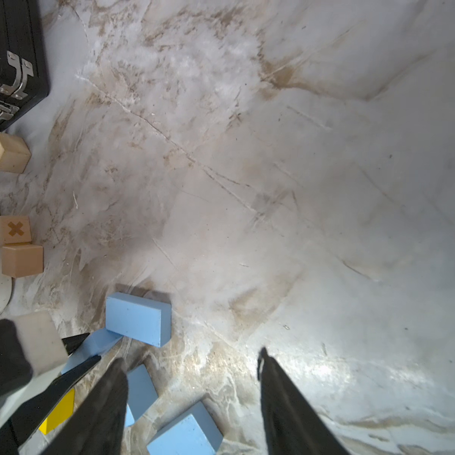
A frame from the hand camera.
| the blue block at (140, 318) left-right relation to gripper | Left |
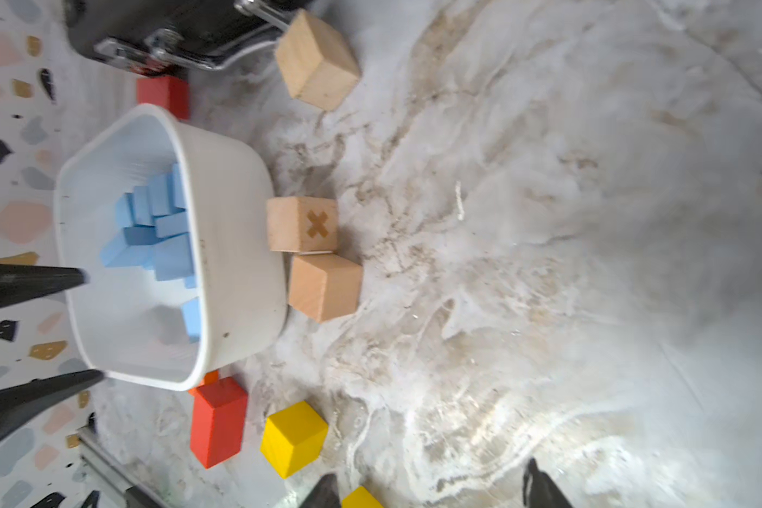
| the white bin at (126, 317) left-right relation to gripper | Left |
